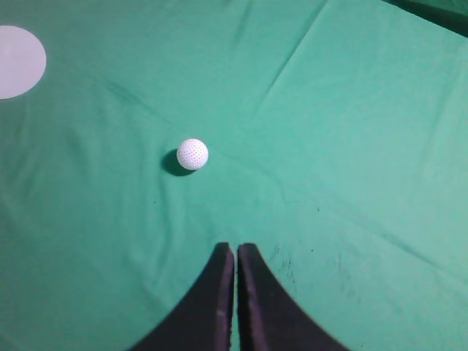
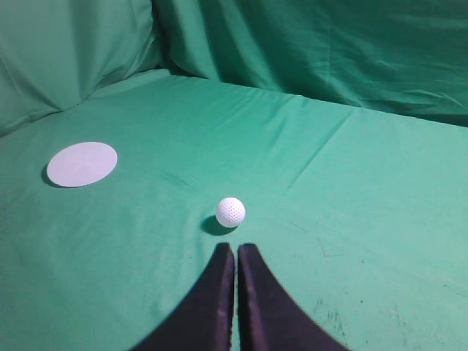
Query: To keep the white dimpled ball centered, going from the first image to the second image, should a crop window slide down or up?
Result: Down.
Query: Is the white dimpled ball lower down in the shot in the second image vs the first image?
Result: Yes.
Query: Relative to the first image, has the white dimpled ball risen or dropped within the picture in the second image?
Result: Dropped.
